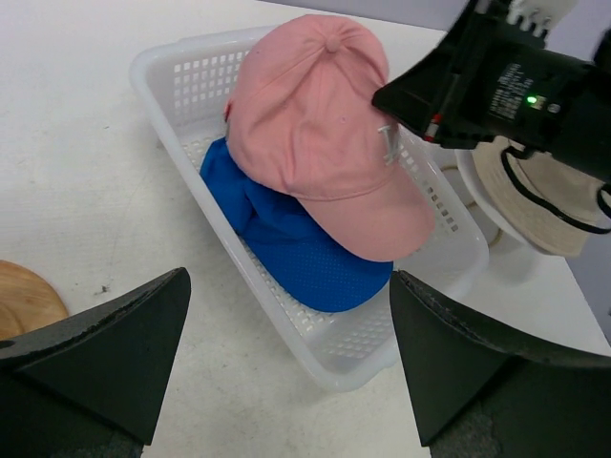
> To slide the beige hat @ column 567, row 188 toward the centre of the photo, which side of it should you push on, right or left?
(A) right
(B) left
(A)
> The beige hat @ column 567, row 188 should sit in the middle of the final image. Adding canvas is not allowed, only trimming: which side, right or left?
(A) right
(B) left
(B)
